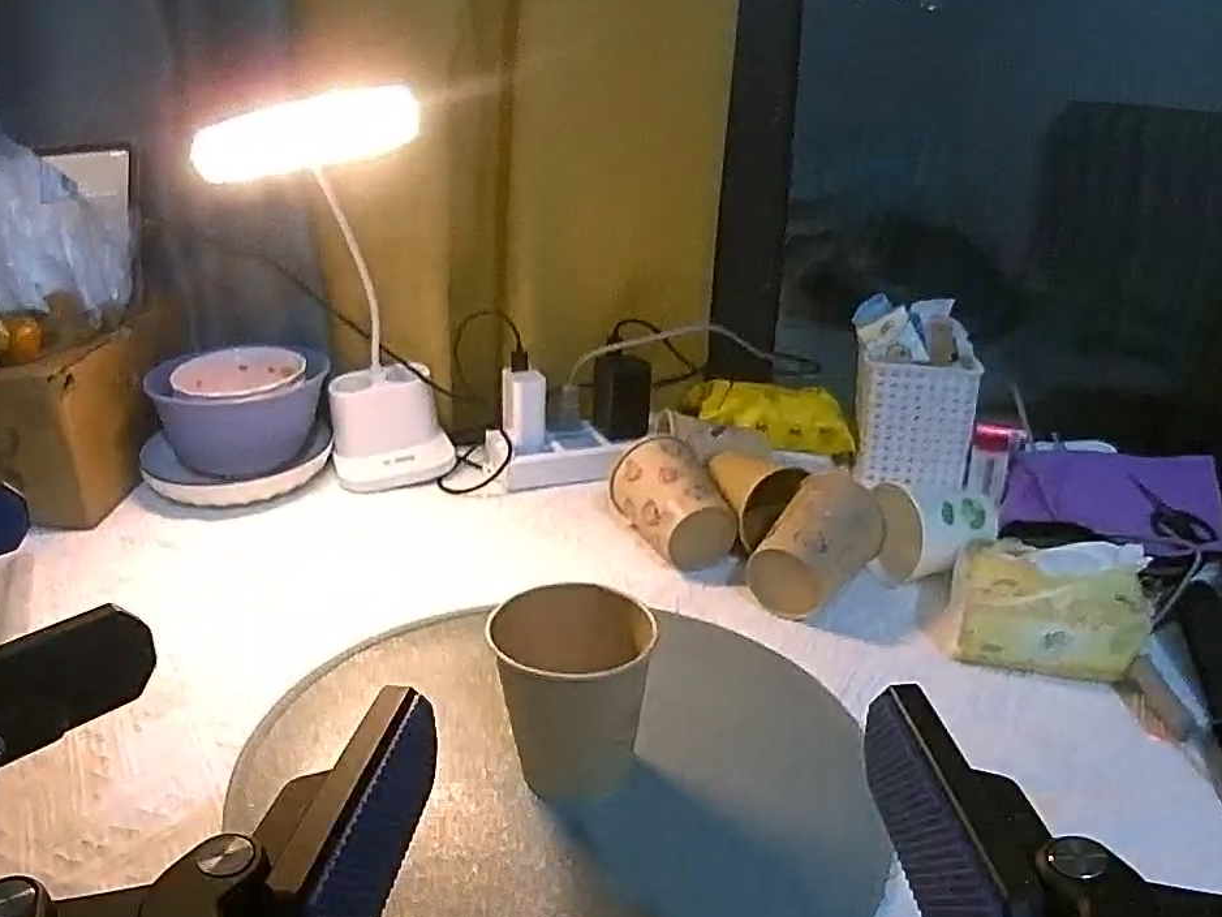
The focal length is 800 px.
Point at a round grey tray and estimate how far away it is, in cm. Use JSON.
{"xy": [722, 887], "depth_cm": 30.5}
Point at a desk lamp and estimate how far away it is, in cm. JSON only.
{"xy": [388, 440], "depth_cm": 66.8}
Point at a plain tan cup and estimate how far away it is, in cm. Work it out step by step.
Pixel: (569, 646)
Opposite edges: (560, 585), (612, 790)
Size in pixels = sqrt((612 - 560)^2 + (790 - 585)^2) = 211 px
Real size: about 9.7 cm
Depth = focal length * real size / size in pixels = 800 * 9.7 / 211 = 36.8 cm
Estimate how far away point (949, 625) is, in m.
0.469
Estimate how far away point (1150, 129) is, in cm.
80.5
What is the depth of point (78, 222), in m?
0.533
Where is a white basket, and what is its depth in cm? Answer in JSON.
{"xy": [917, 412], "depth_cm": 64.1}
